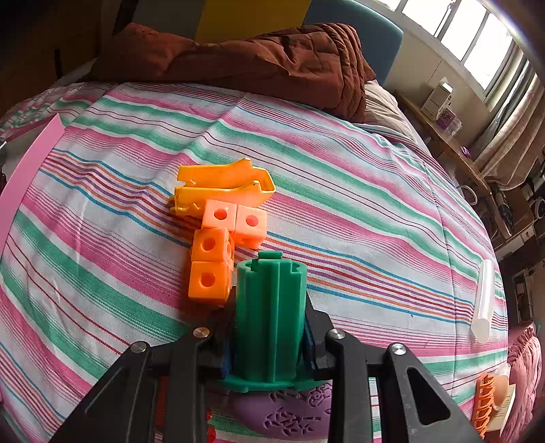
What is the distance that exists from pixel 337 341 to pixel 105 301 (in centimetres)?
12.4

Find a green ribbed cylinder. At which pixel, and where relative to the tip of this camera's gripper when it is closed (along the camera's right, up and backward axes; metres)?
(271,320), offset (0.000, 0.006, 0.057)

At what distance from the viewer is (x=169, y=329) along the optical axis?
0.10 metres

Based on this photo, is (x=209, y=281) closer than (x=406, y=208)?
Yes

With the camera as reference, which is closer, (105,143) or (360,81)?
(105,143)

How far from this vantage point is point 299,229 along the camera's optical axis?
0.15 metres

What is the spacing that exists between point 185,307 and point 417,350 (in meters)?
0.19

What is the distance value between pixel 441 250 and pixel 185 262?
283 millimetres

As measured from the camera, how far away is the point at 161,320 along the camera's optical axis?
99mm

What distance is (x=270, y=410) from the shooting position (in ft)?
0.24

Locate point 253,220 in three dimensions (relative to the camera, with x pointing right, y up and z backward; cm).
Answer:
(-0.9, 1.0, -12.7)

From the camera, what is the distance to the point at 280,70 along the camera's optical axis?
0.719 ft

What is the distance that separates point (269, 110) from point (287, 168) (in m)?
0.11

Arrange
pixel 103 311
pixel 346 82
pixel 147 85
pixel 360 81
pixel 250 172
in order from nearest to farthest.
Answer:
pixel 103 311
pixel 250 172
pixel 147 85
pixel 346 82
pixel 360 81

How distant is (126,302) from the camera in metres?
0.10

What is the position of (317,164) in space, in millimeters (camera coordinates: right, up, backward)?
(50, 75, -198)

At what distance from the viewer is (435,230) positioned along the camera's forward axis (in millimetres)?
211

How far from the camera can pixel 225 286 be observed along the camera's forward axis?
0.338ft
